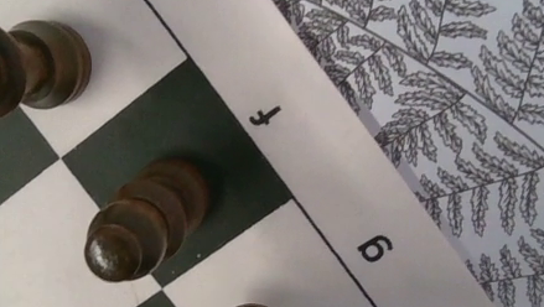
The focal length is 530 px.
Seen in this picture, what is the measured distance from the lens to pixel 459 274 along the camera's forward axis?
11.5 cm

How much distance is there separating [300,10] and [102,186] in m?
0.057

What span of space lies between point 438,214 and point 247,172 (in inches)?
1.64

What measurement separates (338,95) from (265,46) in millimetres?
18

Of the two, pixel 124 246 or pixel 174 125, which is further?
pixel 174 125

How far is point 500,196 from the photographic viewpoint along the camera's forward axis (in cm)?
11.4

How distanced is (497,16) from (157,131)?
0.073m

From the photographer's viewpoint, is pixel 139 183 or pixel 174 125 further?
pixel 174 125

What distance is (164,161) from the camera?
11.1cm

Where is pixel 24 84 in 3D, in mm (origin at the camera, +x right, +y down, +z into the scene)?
(-40, -11, 85)

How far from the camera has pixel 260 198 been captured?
0.115 meters

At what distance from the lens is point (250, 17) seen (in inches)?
4.31

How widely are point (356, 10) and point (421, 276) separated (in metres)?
0.058

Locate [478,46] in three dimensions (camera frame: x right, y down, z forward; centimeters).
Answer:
(4.1, -2.1, 11.0)

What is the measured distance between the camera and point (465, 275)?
115 mm

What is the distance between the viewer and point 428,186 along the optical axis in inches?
4.50

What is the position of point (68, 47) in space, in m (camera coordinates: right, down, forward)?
(-0.040, -0.021, 0.104)

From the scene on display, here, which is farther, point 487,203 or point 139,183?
point 487,203

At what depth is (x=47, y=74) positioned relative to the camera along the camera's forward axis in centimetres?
9.9

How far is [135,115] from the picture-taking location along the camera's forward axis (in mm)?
114
